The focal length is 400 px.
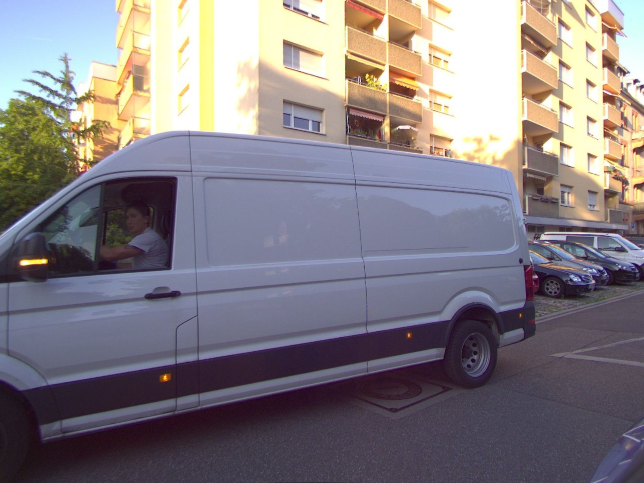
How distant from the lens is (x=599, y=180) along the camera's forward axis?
31.4m

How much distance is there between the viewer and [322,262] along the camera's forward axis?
364cm

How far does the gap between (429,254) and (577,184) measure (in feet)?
98.1

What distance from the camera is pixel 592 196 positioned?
3105 cm

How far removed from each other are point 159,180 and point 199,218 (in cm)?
42

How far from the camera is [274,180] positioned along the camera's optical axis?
358cm

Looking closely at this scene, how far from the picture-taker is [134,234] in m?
3.19

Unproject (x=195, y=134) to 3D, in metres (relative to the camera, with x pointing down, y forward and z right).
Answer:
(-0.86, 3.32, -1.07)

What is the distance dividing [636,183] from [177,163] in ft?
153

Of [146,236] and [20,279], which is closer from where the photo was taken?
[20,279]

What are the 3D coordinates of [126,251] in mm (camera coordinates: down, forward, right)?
(77, 3138, -1552)

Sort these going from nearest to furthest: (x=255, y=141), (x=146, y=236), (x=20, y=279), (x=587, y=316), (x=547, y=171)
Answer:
(x=20, y=279), (x=146, y=236), (x=255, y=141), (x=587, y=316), (x=547, y=171)

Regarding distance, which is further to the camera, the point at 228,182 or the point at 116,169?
the point at 228,182

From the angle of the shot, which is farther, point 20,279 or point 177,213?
point 177,213

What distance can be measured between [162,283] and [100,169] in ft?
3.06

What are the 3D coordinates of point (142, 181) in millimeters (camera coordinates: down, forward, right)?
(-464, 3171, -1441)

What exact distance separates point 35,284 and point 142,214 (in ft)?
3.02

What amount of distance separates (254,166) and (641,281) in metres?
18.8

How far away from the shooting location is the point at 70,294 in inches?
106

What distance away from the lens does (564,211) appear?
27.1m

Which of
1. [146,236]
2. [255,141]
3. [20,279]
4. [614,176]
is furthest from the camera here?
[614,176]

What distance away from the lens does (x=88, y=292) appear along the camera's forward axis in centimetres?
275

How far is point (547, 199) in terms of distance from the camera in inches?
965
